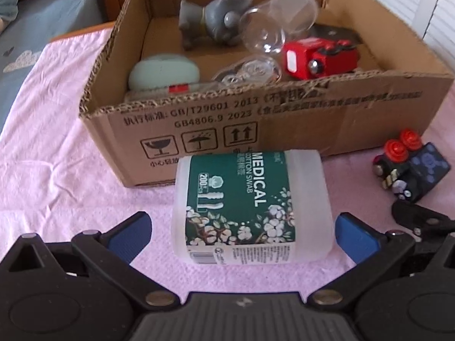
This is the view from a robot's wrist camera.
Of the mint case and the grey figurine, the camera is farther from the grey figurine.
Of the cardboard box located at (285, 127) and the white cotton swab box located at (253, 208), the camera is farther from the cardboard box.
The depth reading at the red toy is 20.7 cm.
